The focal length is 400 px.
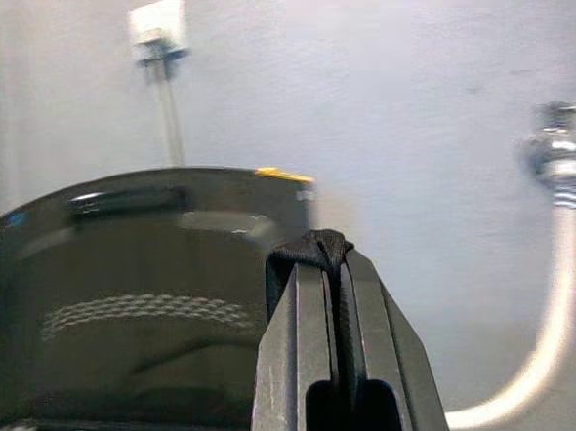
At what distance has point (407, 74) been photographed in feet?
1.707

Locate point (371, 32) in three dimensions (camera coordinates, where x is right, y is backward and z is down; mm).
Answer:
(114, -529, -251)

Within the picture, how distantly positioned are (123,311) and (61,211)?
5.92 inches

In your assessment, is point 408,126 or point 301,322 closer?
point 301,322

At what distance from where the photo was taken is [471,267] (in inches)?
19.66

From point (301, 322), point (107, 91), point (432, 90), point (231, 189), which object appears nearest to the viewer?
point (301, 322)

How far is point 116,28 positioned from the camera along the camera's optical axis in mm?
605

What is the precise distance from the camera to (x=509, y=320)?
484 mm

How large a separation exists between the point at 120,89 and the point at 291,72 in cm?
27.0

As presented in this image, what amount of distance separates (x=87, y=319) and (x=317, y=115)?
15.46 inches

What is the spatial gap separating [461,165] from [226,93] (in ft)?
1.114

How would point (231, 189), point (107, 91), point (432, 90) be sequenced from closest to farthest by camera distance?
1. point (231, 189)
2. point (432, 90)
3. point (107, 91)

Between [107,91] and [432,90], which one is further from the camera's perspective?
[107,91]

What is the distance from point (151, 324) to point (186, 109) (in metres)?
0.308

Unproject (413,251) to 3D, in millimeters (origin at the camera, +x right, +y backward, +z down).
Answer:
(164, -514, 46)

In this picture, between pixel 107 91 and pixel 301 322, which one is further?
pixel 107 91

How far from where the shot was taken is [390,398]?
0.219ft

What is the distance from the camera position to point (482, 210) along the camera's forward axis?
49.7 cm

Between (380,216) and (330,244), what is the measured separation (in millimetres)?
437

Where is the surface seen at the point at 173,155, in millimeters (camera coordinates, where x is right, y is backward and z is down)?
(-170, -577, -89)

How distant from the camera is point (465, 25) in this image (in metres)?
0.507

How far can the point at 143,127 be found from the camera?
58.9cm

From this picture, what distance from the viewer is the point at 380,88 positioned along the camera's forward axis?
527mm
